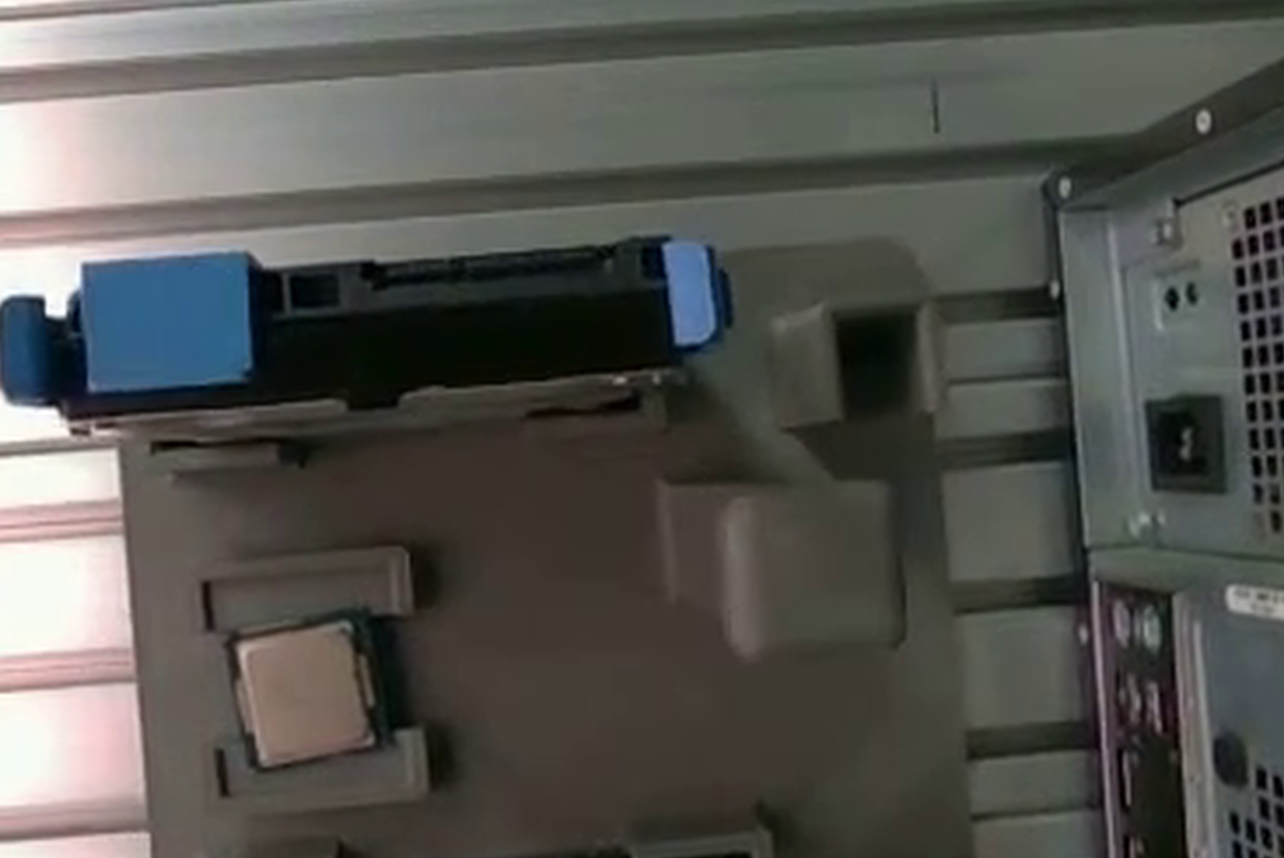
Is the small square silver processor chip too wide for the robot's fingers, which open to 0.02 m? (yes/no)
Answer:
yes
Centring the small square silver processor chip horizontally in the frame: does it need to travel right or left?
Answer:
right
